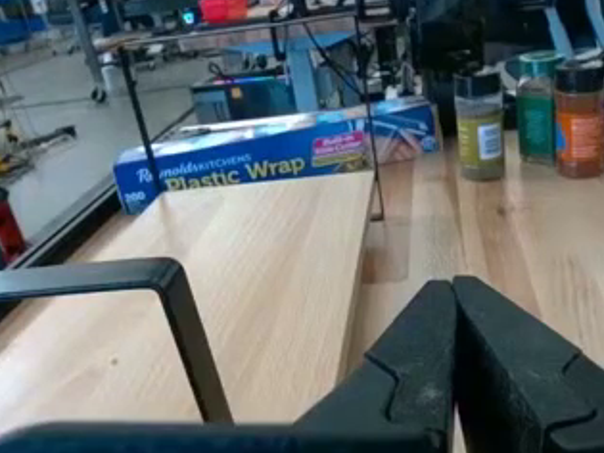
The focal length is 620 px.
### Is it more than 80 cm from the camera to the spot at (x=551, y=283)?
no

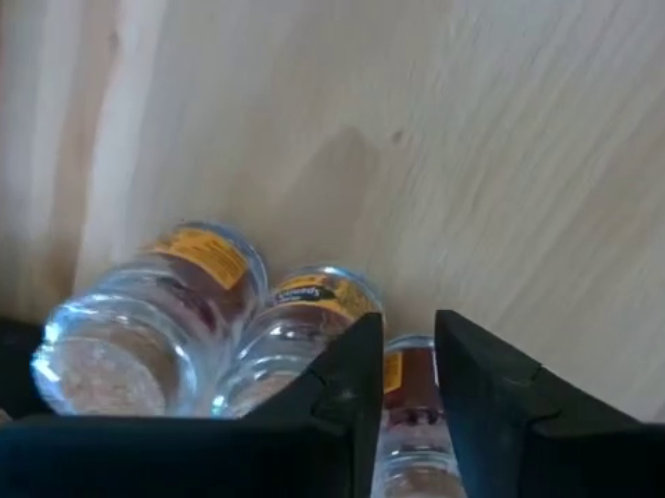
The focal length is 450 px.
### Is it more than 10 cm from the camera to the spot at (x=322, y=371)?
no

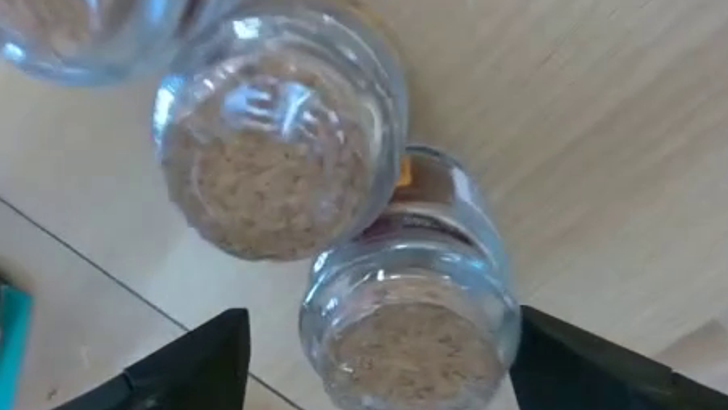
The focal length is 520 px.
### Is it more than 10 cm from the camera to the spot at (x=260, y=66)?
no

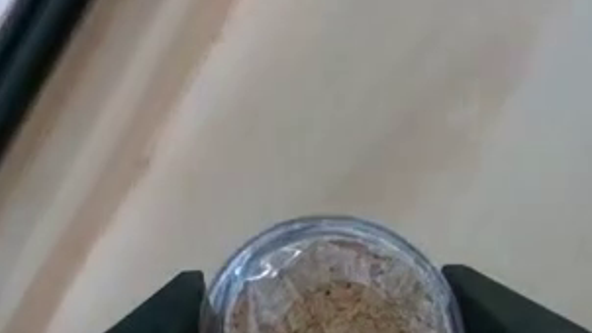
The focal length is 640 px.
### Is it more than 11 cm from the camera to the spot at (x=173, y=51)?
yes

